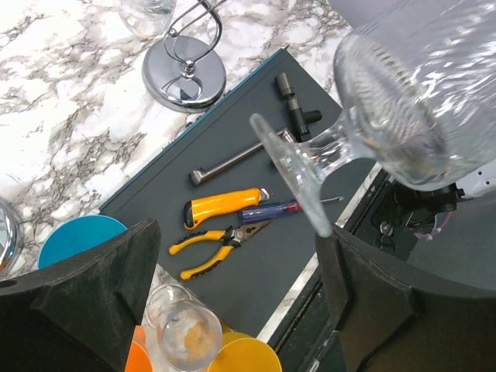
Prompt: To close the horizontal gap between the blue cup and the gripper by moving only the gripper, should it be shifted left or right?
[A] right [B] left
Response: B

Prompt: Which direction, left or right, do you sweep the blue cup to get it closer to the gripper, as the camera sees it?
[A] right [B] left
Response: A

